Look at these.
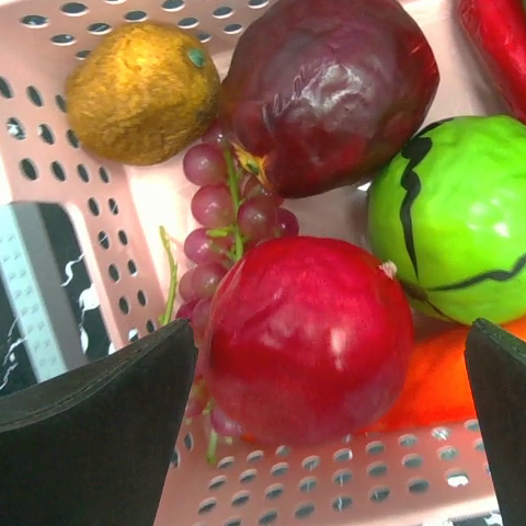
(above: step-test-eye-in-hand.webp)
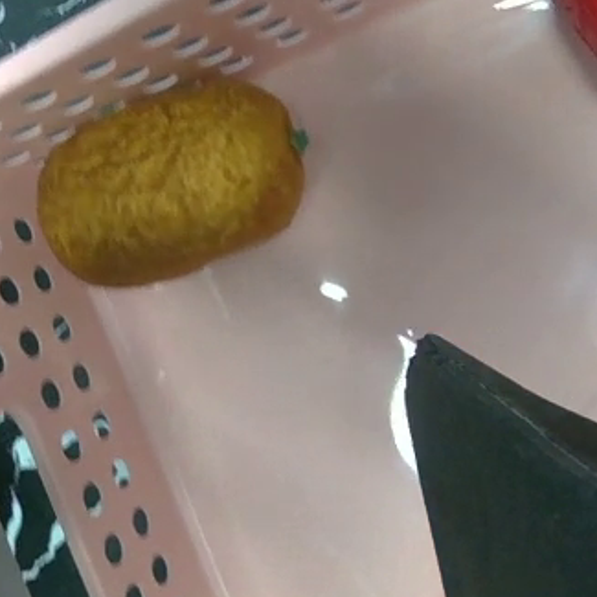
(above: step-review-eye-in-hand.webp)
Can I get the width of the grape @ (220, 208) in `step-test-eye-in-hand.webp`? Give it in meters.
0.017 m.
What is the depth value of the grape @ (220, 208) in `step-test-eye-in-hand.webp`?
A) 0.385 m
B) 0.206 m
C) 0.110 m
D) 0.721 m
B
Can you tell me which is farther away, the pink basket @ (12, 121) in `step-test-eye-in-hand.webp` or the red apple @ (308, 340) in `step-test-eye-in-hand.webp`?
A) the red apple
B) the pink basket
B
